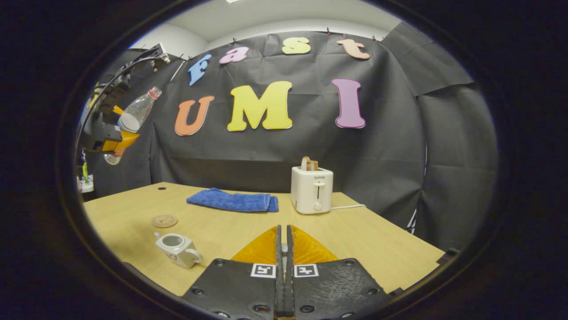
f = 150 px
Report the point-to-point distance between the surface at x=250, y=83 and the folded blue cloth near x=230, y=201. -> Roughly 73.1 cm in a straight line.
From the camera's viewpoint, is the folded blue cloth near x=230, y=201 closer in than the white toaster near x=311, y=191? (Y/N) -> N
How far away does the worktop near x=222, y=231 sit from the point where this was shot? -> Somewhere near 33.4 cm.
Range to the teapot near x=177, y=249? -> 15.3 cm.
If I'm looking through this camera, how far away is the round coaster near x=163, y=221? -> Roughly 30.5 cm from the viewpoint.
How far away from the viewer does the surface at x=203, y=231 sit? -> Depth: 31.3 cm.
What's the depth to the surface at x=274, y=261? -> Close to 7.7 cm.
